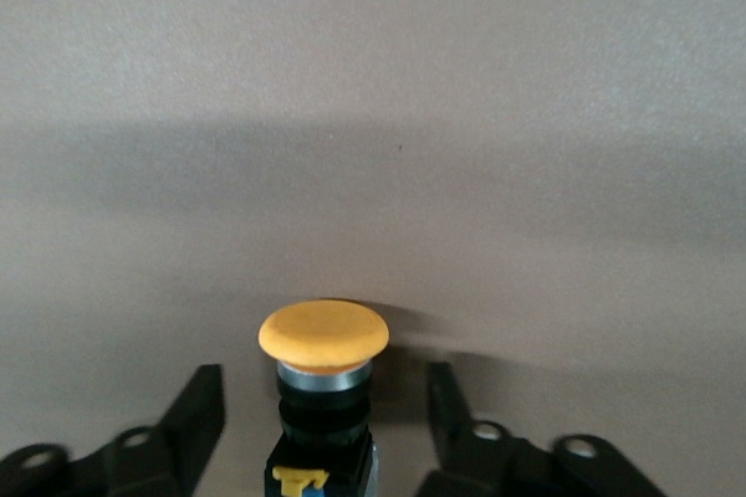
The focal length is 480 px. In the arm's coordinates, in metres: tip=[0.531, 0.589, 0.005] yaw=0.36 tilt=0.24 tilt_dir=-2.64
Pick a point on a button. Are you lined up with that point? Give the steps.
Button: at (323, 334)
Where the gripper would land: (325, 381)
Offset right in the image ≈ 0.006 m
Offset up in the image ≈ 0.025 m
Image right, in the arm's axes = (cos(yaw), sin(yaw)) = (cos(0.36), sin(0.36)) = (0.936, 0.352)
Image up, in the arm's axes = (-sin(yaw), cos(yaw)) = (-0.352, 0.936)
Move = offset right · image right + offset up · image up = 0.006 · (0.936, 0.352) + 0.025 · (-0.352, 0.936) = (-0.003, 0.026) m
Target = tip + move = (0.531, 0.589) + (-0.003, 0.026) = (0.528, 0.615) m
Length of the move = √((-0.003)² + 0.026²) = 0.026 m
Lined up (within 0.02 m)? 0.026 ≥ 0.02, so no
